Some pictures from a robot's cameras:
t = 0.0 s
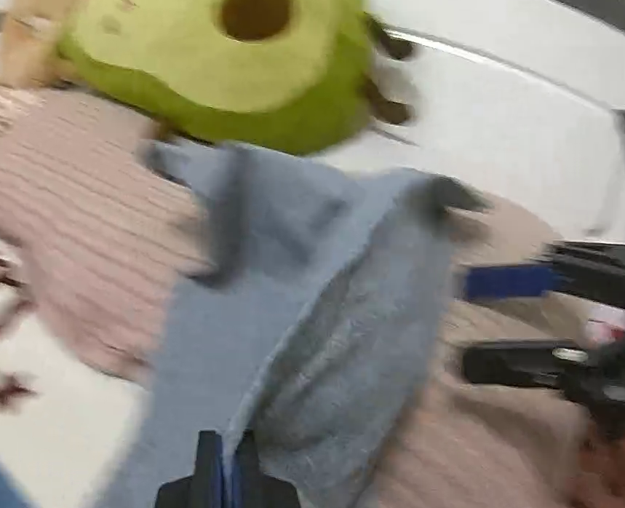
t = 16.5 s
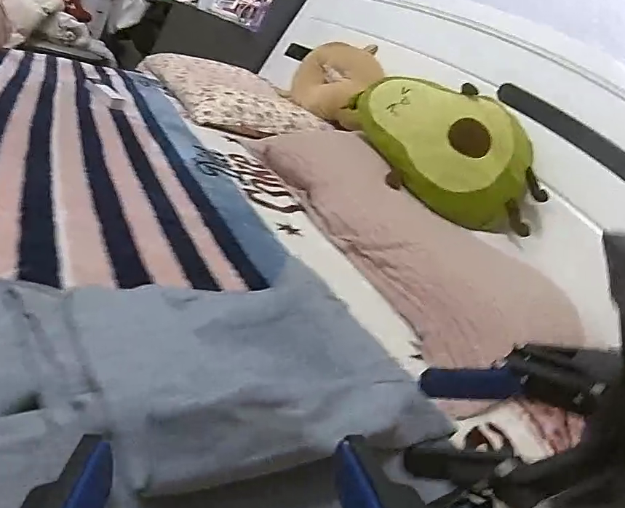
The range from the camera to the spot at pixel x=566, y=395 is 20.9 centimeters.
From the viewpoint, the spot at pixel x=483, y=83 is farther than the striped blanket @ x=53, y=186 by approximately 56.2 centimeters.
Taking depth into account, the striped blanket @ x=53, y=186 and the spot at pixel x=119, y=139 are 24.9 centimeters apart.
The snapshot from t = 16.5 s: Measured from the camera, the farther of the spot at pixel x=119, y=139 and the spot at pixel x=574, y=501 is the spot at pixel x=119, y=139.
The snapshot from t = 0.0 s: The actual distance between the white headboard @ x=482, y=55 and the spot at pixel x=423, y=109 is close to 10.8 centimeters.
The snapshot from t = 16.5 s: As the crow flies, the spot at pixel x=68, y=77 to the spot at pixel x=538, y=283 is 100.9 centimeters.
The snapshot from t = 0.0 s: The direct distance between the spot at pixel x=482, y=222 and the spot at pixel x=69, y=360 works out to 30.9 centimeters.
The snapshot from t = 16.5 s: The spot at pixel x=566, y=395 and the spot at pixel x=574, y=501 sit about 8.4 centimeters from each other.
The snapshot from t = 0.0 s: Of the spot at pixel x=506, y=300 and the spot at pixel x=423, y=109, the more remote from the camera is the spot at pixel x=423, y=109.
